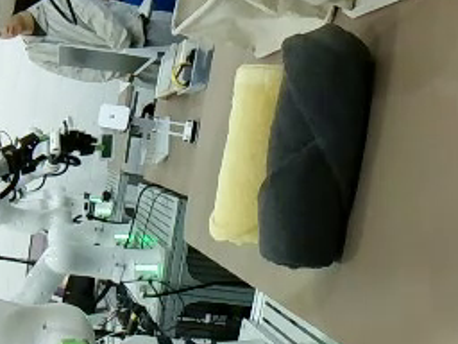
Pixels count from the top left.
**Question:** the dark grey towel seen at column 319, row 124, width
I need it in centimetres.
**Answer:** I'd estimate 8.4 centimetres.

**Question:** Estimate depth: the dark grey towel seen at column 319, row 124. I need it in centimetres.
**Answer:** Close to 56.2 centimetres.

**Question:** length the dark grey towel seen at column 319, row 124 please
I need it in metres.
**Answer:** around 0.217 metres

